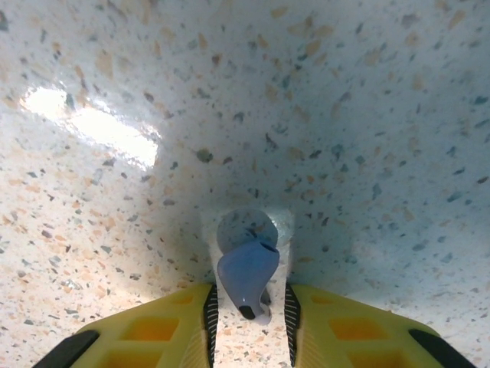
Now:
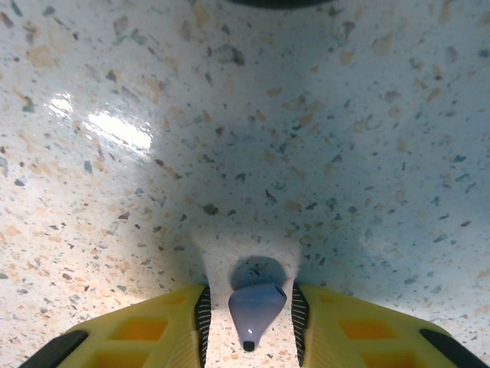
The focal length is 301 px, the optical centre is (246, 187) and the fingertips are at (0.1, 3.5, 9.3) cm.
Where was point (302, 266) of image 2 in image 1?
[303, 227]
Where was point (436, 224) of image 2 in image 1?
[451, 179]
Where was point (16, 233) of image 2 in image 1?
out of view
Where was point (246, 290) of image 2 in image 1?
[239, 248]
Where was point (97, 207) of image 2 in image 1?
[80, 151]
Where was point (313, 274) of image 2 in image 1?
[315, 236]
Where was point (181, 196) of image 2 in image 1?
[172, 139]
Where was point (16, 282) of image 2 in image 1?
out of view
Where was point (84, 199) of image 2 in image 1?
[65, 141]
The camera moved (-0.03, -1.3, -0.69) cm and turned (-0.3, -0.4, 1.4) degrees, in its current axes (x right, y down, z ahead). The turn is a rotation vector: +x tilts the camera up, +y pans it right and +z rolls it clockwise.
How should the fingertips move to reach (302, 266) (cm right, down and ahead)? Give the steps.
Same point in image 1: (303, 227)
Lens distortion: small
Without the rotation = (303, 227) rotated by (0.3, 0.4, -1.4) degrees = (306, 224)
Shift in y = 224 - 266 = -42 px
Pixels from centre = 224 - 187 = 37 px
Depth = (focal length × move down - pixels from centre × move ahead) / shift = (301 × (-1.3) - 37 × (-0.69)) / (-42) = (-391.3 - (-25.53)) / (-42) = -365.77 / (-42) = 8.7 cm
Right of the camera = (x - centre x) × depth / focal length = (302 - 246) × 8.7 / 301 = 1.6 cm
Down from the camera = (y - centre y) × depth / focal length = (266 - 187) × 8.7 / 301 = 2.3 cm
Offset = (right, down, depth) - fingertips = (1.6, 2.3, 8.7) - (0.1, 3.5, 9.3) = (1.5, -1.2, -0.6) cm
Between the fingers? maybe
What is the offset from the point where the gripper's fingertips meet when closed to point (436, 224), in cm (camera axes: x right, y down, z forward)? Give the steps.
Same point in image 1: (451, 179)
Lens distortion: small
Without the rotation = (451, 179) rotated by (0.3, 0.4, -1.4) degrees = (454, 172)
Shift in y = 172 - 224 = -52 px
Pixels from centre = 172 - 187 = -15 px
Depth = (focal length × move down - pixels from centre × move ahead) / shift = (301 × (-1.3) - (-15) × (-0.69)) / (-52) = (-391.3 - 10.35) / (-52) = -401.65 / (-52) = 7.7 cm
Right of the camera = (x - centre x) × depth / focal length = (436 - 246) × 7.7 / 301 = 4.9 cm
Down from the camera = (y - centre y) × depth / focal length = (224 - 187) × 7.7 / 301 = 0.9 cm
Offset = (right, down, depth) - fingertips = (4.9, 0.9, 7.7) - (0.1, 3.5, 9.3) = (4.8, -2.6, -1.6) cm
Between the fingers? no
